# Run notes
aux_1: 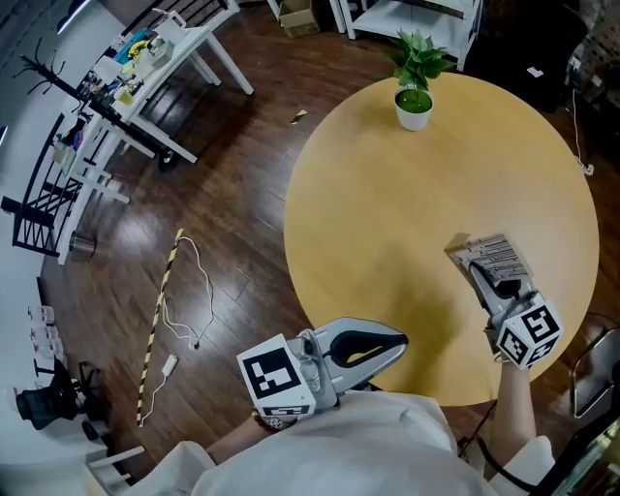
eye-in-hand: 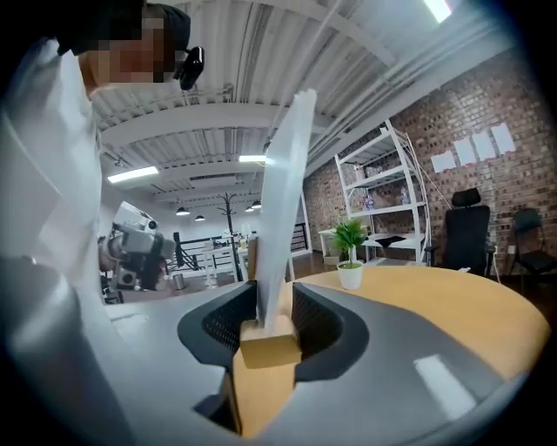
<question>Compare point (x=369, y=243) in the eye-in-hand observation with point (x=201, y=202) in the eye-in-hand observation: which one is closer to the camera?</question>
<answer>point (x=369, y=243) in the eye-in-hand observation</answer>
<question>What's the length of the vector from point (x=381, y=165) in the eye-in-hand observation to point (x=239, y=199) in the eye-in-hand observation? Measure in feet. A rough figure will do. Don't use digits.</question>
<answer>fifteen feet</answer>
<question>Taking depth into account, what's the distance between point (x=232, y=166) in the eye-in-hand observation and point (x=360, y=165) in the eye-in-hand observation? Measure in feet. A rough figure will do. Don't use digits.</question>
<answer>eleven feet</answer>
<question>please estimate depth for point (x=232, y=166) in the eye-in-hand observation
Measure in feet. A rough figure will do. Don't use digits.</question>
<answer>twelve feet</answer>
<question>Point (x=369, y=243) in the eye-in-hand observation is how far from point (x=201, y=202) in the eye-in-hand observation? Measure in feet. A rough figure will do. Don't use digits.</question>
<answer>eighteen feet</answer>
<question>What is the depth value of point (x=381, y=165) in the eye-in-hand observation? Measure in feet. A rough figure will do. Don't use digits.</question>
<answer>six feet</answer>
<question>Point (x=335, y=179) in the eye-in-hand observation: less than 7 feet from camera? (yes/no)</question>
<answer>no</answer>
